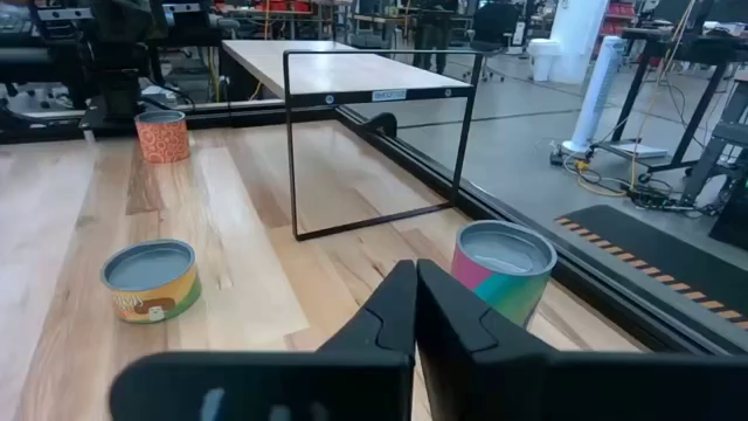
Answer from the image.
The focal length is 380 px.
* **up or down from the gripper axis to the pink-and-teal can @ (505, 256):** down
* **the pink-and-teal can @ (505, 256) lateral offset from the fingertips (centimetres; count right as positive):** 7.2
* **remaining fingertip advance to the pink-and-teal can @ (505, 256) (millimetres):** 132
